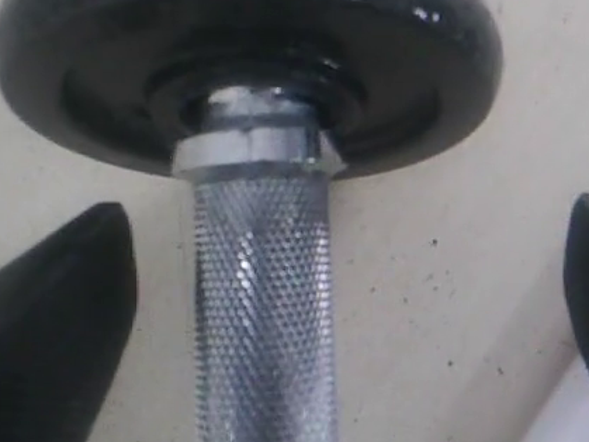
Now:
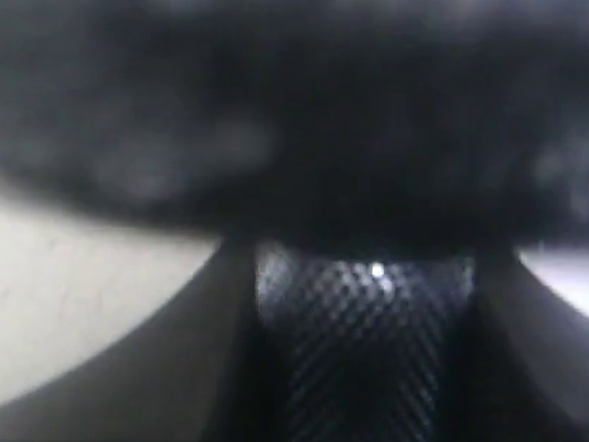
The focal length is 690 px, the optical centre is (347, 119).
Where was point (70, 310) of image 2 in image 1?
out of view
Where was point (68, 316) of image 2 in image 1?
out of view
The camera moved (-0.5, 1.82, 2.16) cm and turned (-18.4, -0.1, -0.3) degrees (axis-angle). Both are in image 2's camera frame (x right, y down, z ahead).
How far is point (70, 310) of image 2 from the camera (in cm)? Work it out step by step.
Same point in image 1: out of view, so can't triangulate
Estimated depth ≈ 17.0 cm
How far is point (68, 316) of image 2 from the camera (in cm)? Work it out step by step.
Same point in image 1: out of view, so can't triangulate
Estimated depth ≈ 17.0 cm
